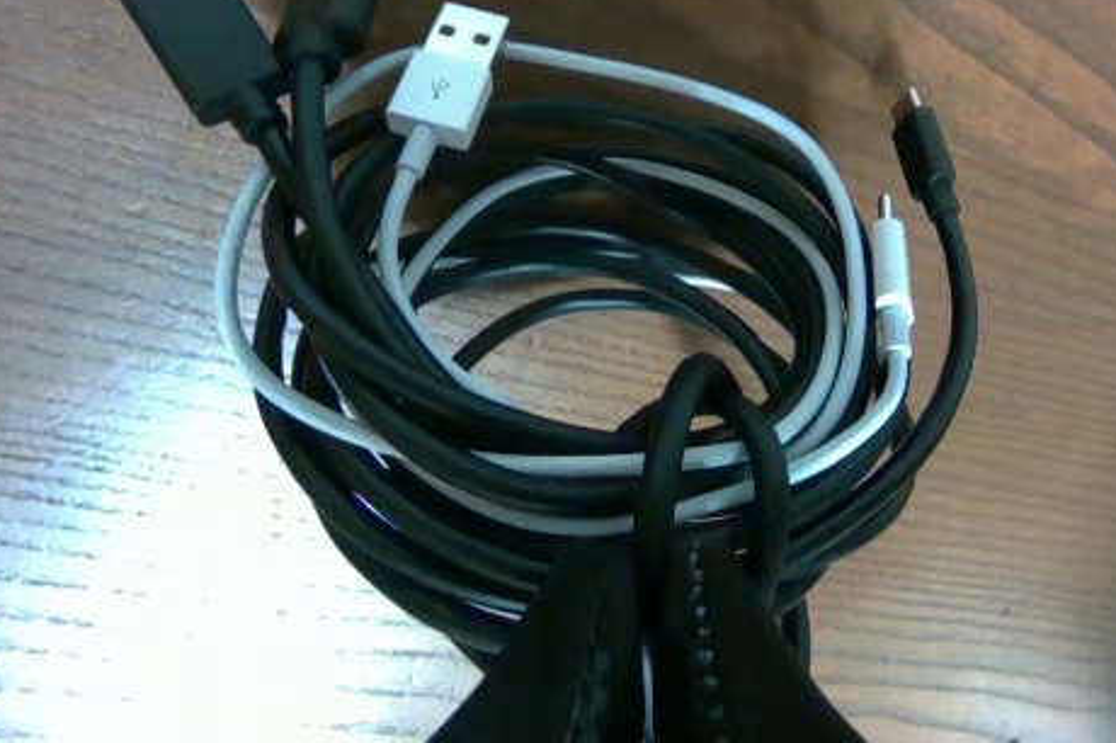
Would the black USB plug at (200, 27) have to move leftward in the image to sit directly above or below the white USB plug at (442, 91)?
no
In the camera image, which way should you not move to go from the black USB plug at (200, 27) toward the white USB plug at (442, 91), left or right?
left
